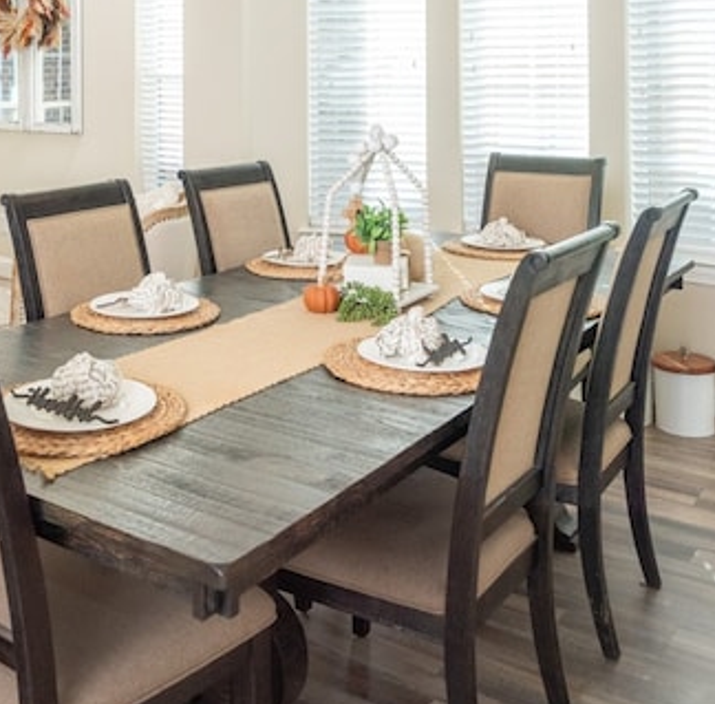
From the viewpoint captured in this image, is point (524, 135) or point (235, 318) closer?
point (235, 318)

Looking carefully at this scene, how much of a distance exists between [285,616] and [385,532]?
31 centimetres

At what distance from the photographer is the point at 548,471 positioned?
92.1 inches

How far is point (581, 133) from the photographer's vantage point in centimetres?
475

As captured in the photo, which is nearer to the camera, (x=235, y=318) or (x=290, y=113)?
(x=235, y=318)

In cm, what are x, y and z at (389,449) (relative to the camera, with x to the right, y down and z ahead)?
(5, 17, 185)

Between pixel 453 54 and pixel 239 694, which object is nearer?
pixel 239 694

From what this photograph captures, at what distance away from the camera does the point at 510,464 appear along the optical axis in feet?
6.96

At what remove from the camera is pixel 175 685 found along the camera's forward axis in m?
1.72

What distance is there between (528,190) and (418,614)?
8.43 feet

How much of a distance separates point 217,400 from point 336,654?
3.05 ft

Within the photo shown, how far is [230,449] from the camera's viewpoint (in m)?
1.82

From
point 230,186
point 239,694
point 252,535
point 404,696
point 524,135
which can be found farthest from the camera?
point 524,135

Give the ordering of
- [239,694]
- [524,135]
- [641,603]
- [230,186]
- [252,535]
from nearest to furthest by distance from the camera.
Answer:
1. [252,535]
2. [239,694]
3. [641,603]
4. [230,186]
5. [524,135]

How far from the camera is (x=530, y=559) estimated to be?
2.33 metres

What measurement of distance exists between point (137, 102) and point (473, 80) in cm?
245

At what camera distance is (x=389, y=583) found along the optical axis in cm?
205

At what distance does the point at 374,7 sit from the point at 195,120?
1043 millimetres

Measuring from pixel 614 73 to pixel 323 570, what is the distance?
3195mm

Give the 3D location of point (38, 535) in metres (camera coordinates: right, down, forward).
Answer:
(-0.49, 0.28, 1.60)

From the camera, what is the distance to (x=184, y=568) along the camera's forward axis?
1412mm

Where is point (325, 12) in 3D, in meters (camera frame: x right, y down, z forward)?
(-0.16, -1.66, 5.11)

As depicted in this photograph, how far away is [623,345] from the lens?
2.76m
